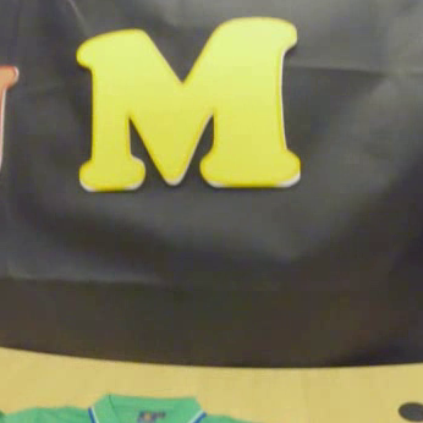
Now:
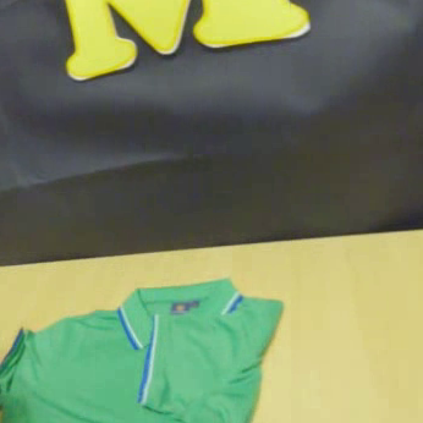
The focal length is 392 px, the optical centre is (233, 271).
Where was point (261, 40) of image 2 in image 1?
[255, 185]
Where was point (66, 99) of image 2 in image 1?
[71, 205]
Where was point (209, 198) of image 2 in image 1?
[184, 321]
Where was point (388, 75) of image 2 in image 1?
[361, 227]
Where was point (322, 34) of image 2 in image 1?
[309, 184]
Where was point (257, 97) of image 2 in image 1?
[244, 237]
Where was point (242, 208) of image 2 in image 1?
[213, 333]
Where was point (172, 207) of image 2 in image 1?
[149, 323]
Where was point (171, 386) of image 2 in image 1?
out of view
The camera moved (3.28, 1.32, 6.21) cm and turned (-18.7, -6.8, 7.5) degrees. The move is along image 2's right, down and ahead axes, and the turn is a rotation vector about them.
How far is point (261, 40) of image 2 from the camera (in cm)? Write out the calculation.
Same point in image 1: (255, 185)
Lens distortion: too large to triangulate
Estimated depth ≈ 42.9 cm
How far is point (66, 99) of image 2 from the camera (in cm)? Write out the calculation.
Same point in image 1: (71, 205)
Lens distortion: too large to triangulate
Estimated depth ≈ 50.9 cm
